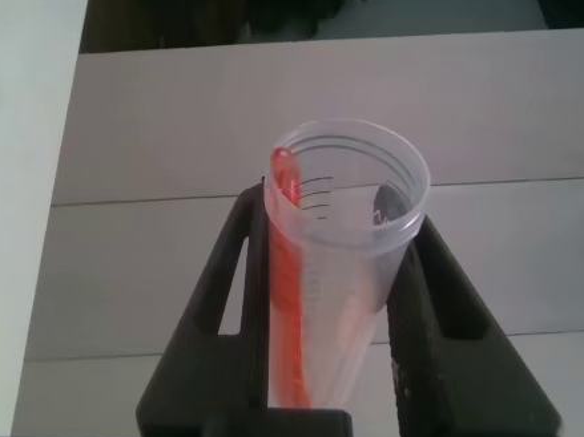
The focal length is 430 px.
Depth estimate for point (152, 227), please. Answer: approximately 1.117 metres
Find the distance between point (140, 231) and the camera. Answer: approximately 1.114 metres
Is point (572, 238) at less than 0.58 metres from the camera? Reply YES or NO. Answer: NO
the camera and point (502, 298) more than 3 metres apart? Reply YES or NO. Answer: NO
